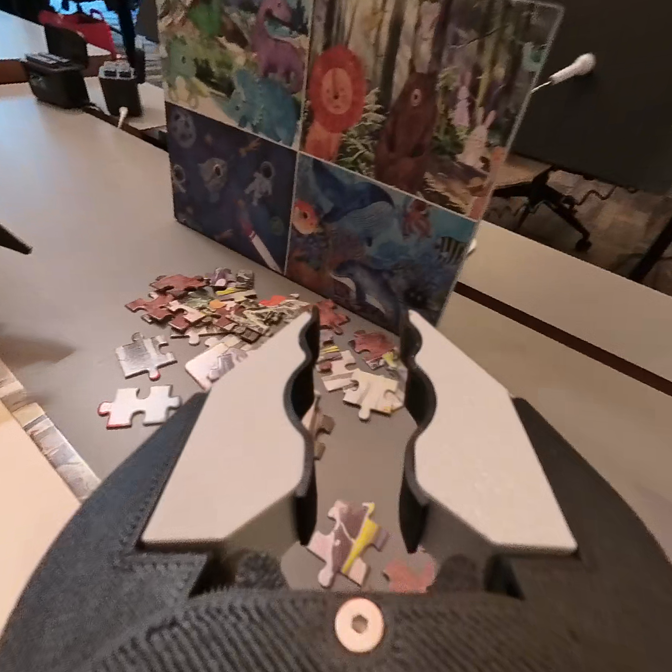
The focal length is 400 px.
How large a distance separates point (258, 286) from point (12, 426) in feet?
0.65

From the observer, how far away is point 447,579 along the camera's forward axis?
0.183ft

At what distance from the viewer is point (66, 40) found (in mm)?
635

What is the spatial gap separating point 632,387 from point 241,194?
376 mm

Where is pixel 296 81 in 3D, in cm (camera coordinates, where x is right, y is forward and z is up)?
(-2.7, 29.5, 18.2)

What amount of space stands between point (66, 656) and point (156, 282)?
0.33 m

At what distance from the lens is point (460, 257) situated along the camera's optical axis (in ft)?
0.91

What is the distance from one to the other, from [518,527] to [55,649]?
0.07 metres

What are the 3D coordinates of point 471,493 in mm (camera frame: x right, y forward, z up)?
(24, 68, -28)

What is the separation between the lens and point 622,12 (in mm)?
226

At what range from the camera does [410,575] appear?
0.20 metres

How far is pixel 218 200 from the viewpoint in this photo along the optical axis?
0.39m

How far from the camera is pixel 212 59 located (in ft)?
1.08

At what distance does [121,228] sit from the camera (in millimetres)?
416

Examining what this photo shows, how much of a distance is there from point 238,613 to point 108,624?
18 millimetres

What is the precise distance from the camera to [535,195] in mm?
1976

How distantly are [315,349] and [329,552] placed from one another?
0.13 meters

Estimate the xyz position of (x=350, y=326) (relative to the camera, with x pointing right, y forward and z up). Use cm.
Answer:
(1.4, 34.1, 0.8)
